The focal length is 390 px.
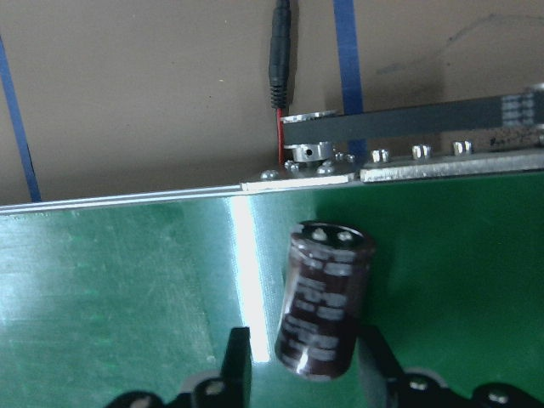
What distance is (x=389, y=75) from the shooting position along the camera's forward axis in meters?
0.198

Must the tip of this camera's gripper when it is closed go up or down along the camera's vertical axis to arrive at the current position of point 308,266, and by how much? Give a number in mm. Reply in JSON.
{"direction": "up", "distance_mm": 37}

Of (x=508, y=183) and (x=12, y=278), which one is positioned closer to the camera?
(x=508, y=183)

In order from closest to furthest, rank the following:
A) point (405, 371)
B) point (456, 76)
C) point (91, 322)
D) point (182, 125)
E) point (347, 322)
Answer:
point (405, 371) < point (347, 322) < point (456, 76) < point (91, 322) < point (182, 125)

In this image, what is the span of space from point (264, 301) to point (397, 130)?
0.299ft

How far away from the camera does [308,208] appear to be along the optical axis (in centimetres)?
15.6

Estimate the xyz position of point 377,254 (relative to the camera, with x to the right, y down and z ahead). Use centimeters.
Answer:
(3.9, 2.0, 15.2)

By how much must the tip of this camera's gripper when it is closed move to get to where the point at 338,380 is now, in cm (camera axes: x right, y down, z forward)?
(1.6, 1.7, 0.9)

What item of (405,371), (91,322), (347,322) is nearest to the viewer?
(405,371)

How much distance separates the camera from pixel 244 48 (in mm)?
219

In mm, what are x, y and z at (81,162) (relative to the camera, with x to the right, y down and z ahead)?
(-137, -27, 275)

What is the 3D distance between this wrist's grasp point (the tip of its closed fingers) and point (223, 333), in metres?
0.045

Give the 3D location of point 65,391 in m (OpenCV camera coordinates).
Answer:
(-0.127, 0.114, 0.235)

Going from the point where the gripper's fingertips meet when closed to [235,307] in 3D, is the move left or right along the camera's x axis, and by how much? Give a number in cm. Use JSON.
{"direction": "left", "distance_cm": 3.0}

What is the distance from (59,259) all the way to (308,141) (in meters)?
0.148

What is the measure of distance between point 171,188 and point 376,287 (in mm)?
153

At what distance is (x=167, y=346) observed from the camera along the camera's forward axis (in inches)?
7.85

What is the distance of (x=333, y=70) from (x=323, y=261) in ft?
0.373

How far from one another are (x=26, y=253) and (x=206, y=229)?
4.60 inches

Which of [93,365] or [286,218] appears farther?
[93,365]

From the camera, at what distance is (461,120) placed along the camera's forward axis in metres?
0.138

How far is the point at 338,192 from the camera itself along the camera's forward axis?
5.93 inches

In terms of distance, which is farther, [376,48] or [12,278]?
[12,278]

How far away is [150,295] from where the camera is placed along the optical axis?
7.68 inches

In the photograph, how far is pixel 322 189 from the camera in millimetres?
152

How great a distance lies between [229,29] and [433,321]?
180 millimetres

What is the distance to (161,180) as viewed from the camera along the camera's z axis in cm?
25.6
